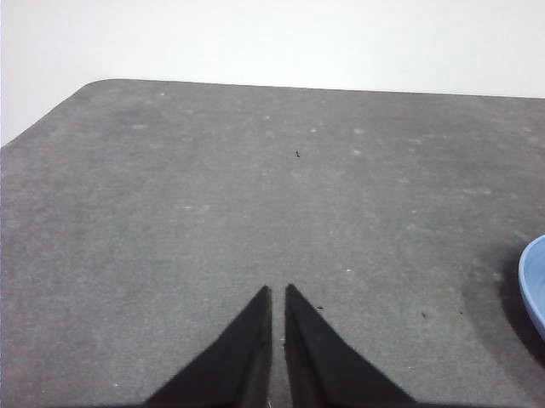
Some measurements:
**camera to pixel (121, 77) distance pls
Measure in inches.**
27.5

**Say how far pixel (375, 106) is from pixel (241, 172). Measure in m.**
0.325

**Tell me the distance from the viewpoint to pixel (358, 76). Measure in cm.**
71.8

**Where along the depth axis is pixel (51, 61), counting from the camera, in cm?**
67.4

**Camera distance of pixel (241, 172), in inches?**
17.2

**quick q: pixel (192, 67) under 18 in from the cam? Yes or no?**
no

